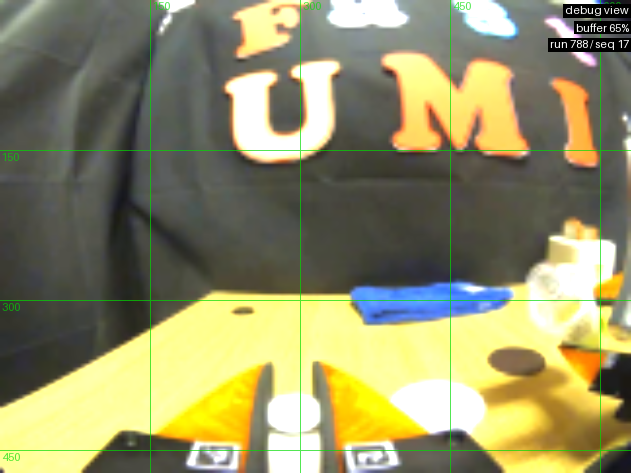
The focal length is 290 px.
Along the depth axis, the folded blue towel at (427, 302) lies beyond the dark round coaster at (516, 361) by 10.4 inches.
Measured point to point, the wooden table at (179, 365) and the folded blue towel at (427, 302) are 20.0 inches apart.
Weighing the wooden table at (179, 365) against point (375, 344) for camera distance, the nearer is the wooden table at (179, 365).
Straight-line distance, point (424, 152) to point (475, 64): 14.9 inches.
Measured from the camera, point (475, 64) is 23.0 inches away.
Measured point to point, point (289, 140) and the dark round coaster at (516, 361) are 29.3 inches apart.
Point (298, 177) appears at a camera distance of 28.4 inches.
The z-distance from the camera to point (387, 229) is 27.6 inches.
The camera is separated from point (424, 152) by 25.8 inches.
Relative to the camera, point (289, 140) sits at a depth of 28.3 inches.
